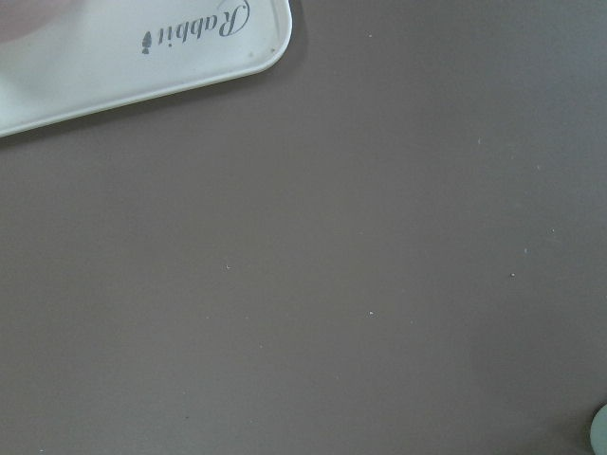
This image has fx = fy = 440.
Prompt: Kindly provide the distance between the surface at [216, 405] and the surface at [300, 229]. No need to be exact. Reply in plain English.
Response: approx 151 mm

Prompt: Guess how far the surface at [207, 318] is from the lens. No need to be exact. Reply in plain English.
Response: Around 340 mm.

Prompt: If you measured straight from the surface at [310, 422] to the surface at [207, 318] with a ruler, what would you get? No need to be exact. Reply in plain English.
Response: Just about 112 mm.

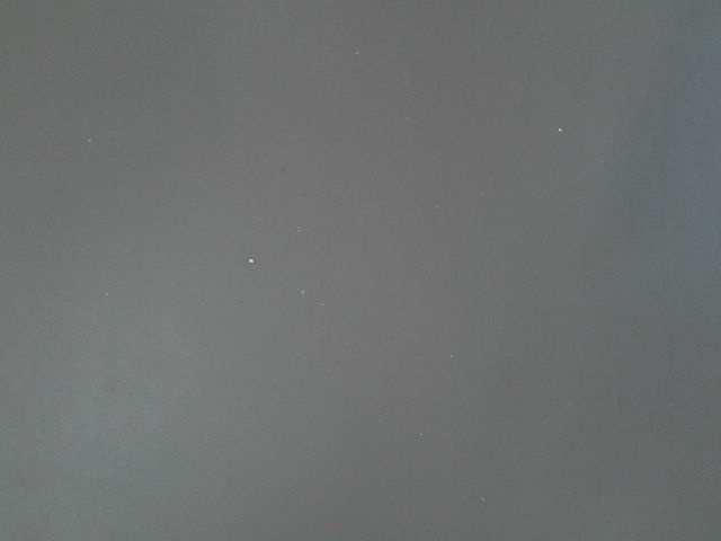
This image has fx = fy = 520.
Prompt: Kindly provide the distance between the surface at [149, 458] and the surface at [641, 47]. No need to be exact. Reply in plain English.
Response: approx 401 mm

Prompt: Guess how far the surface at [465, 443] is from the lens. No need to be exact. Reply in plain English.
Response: Around 342 mm.

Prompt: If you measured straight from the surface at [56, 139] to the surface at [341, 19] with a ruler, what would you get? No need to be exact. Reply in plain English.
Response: Just about 191 mm.

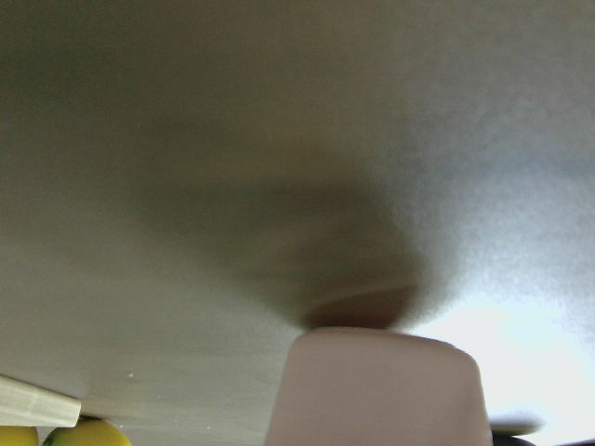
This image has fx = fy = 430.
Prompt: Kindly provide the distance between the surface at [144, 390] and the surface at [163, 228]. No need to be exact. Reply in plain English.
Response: approx 201 mm

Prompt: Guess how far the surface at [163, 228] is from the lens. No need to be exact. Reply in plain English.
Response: Around 89 mm.

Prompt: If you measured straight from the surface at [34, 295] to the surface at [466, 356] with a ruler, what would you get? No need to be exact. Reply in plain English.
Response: Just about 121 mm.

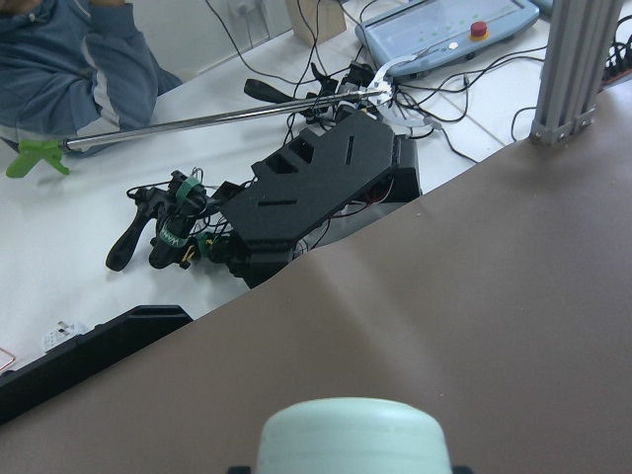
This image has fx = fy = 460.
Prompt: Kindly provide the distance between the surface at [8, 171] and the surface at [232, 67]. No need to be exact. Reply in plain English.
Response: approx 510 mm

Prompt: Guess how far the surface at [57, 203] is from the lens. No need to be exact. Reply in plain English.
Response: Around 894 mm.

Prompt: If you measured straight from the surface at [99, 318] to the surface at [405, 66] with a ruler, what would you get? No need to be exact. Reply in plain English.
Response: Just about 665 mm.

